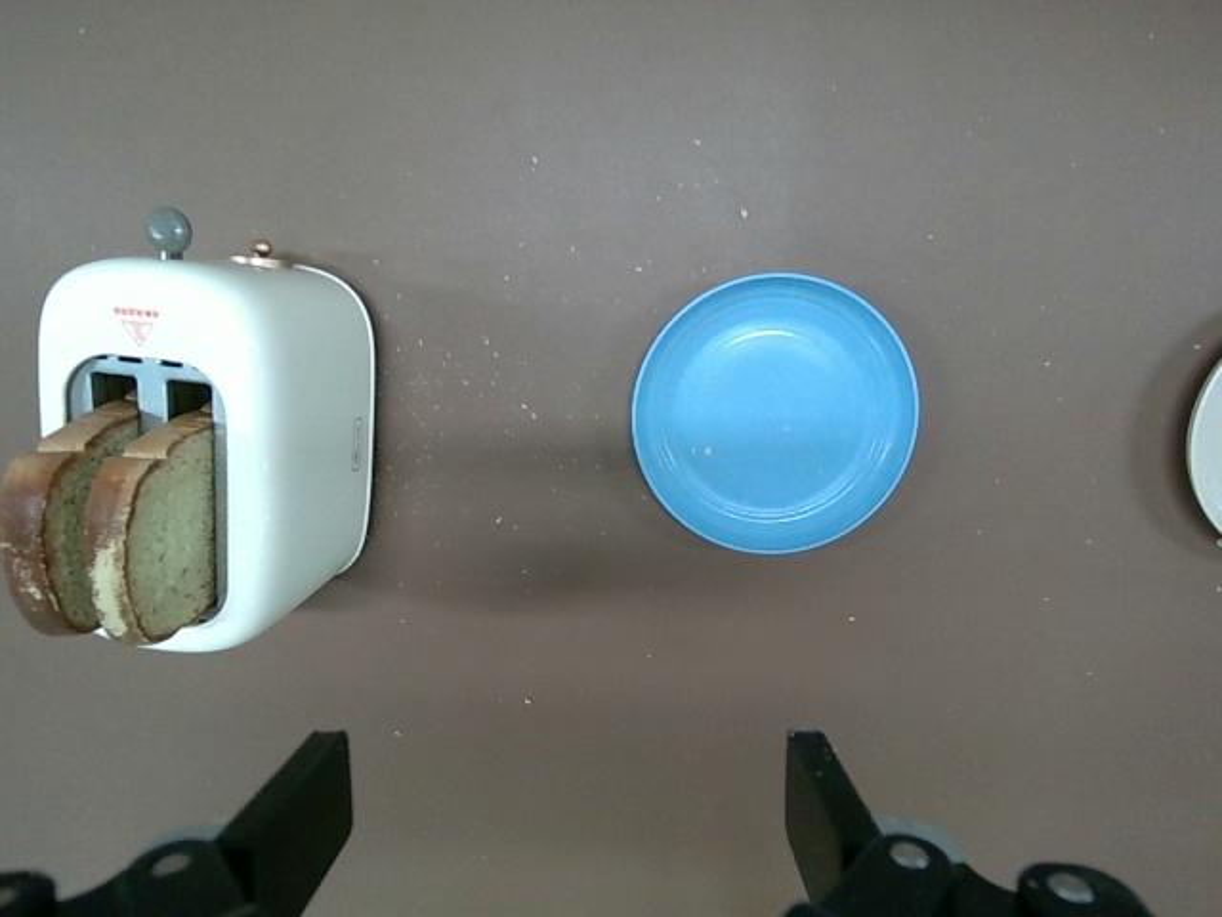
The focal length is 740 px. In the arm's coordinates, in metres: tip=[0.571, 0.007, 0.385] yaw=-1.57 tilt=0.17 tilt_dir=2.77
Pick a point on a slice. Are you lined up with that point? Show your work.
Slice: at (149, 516)
Spot straight below the gripper: (634, 425)
Offset right in the image ≈ -0.224 m
Offset up in the image ≈ -0.004 m
Image right, in the arm's axes = (cos(yaw), sin(yaw)) = (cos(-1.57), sin(-1.57)) = (0.001, -1.000)
Image up, in the arm's axes = (-sin(yaw), cos(yaw)) = (1.000, 0.001)
Move = offset right × image right + offset up × image up = -0.224 × (0.001, -1.000) + (-0.004) × (1.000, 0.001) = (-0.004, 0.224) m
Target = tip + move = (0.571, 0.007) + (-0.004, 0.224) = (0.567, 0.231) m
Length of the move = √((-0.004)² + 0.224²) = 0.224 m
Lined up (within 0.02 m)? 0.224 ≥ 0.02, so no
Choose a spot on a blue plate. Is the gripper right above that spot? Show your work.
Blue plate: at (774, 402)
Spot straight below the gripper: (634, 425)
Offset right in the image ≈ 0.100 m
Offset up in the image ≈ 0.013 m
Image right, in the arm's axes = (cos(yaw), sin(yaw)) = (cos(-1.57), sin(-1.57)) = (0.001, -1.000)
Image up, in the arm's axes = (-sin(yaw), cos(yaw)) = (1.000, 0.001)
Move = offset right × image right + offset up × image up = 0.100 × (0.001, -1.000) + 0.013 × (1.000, 0.001) = (0.013, -0.100) m
Target = tip + move = (0.571, 0.007) + (0.013, -0.100) = (0.584, -0.093) m
Length of the move = √(0.013² + (-0.100)²) = 0.101 m
Lined up (within 0.02 m)? 0.101 ≥ 0.02, so no
